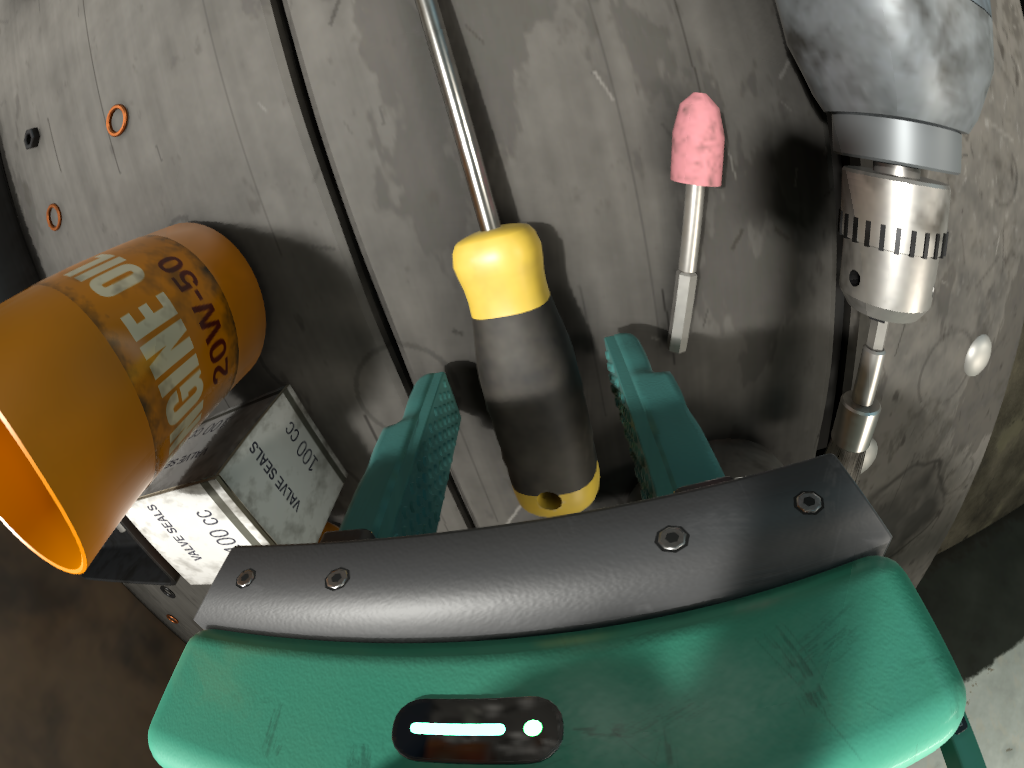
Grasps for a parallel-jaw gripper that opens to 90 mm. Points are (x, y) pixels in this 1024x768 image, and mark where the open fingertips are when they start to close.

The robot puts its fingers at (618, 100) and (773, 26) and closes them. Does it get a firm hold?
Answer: No

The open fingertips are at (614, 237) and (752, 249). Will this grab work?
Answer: Yes

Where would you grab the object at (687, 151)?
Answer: [[646, 226], [727, 233]]

